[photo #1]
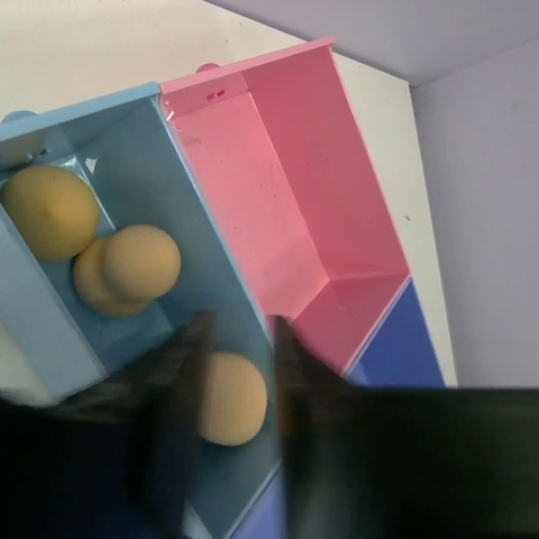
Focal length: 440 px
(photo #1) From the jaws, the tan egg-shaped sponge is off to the left as seen in the photo.
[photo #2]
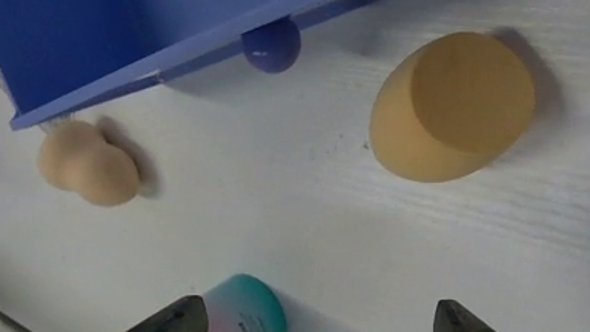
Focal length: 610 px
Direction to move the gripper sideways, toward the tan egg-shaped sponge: right.
